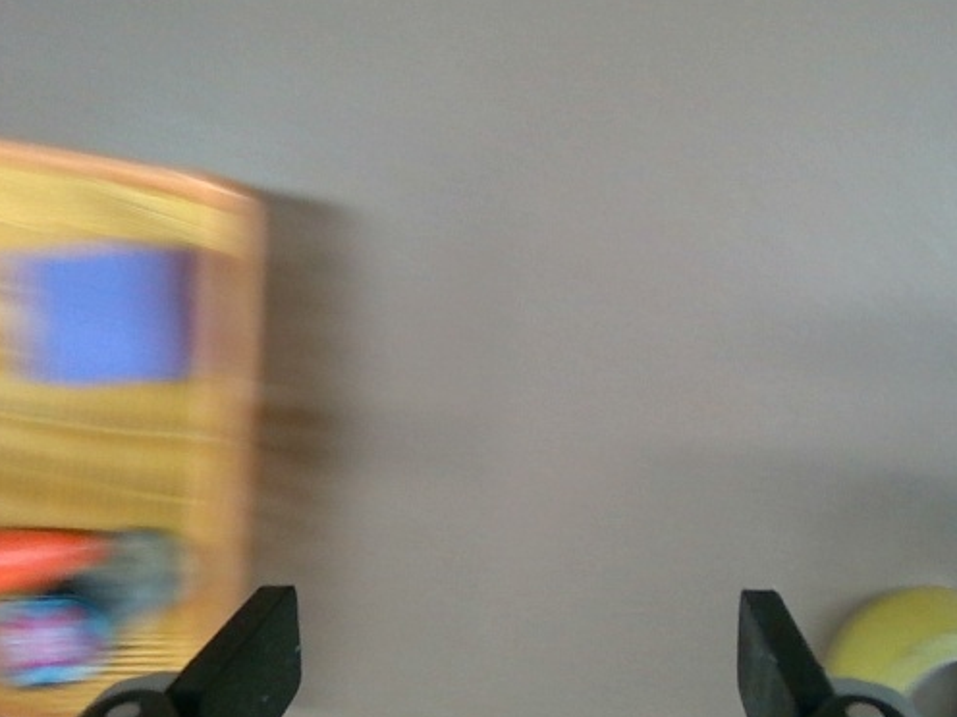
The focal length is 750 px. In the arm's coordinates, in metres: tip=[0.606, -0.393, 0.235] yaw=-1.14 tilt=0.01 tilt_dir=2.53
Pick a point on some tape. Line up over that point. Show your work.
Tape: at (917, 631)
Going straight down, the gripper lands at: (552, 426)
Error right in the picture ≈ 0.182 m
Error up in the picture ≈ -0.100 m
Picture right, in the arm's axes = (cos(yaw), sin(yaw)) = (cos(-1.14), sin(-1.14)) = (0.418, -0.909)
Picture up, in the arm's axes = (-sin(yaw), cos(yaw)) = (0.909, 0.418)
Move = error right × picture right + error up × picture up = 0.182 × (0.418, -0.909) + (-0.100) × (0.909, 0.418) = (-0.015, -0.207) m
New position = tip + move = (0.606, -0.393) + (-0.015, -0.207) = (0.591, -0.600) m
Length of the move = √((-0.015)² + (-0.207)²) = 0.208 m
Already lined up (within 0.02 m)? 0.208 ≥ 0.02, so no
